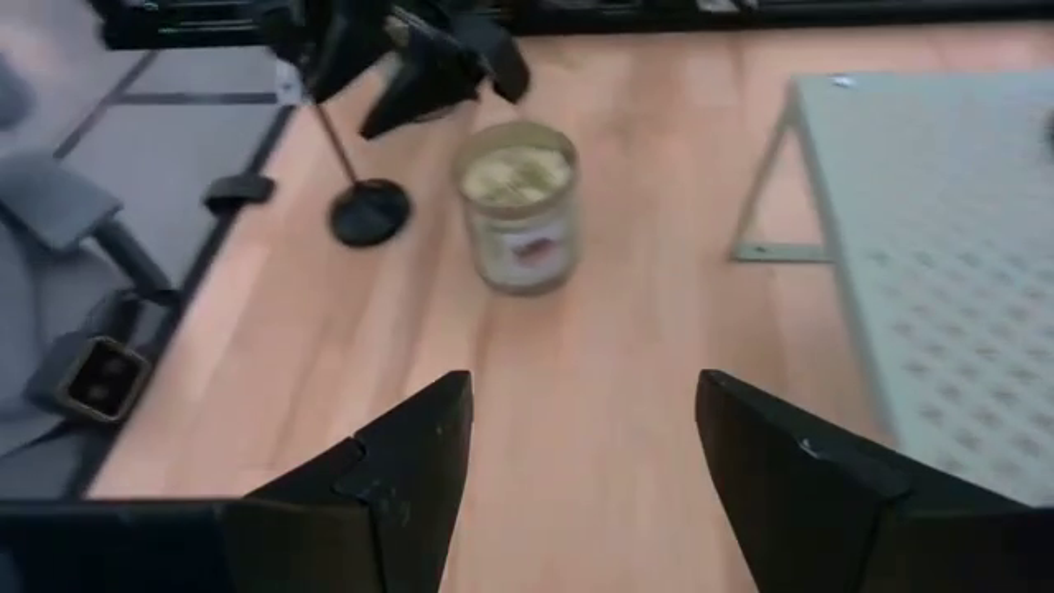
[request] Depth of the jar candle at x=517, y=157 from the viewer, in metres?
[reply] It's about 0.335 m away.
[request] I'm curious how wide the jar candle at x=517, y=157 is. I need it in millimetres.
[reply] Somewhere near 69 mm.
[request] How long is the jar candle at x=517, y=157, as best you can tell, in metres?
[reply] Roughly 0.112 m at its longest.
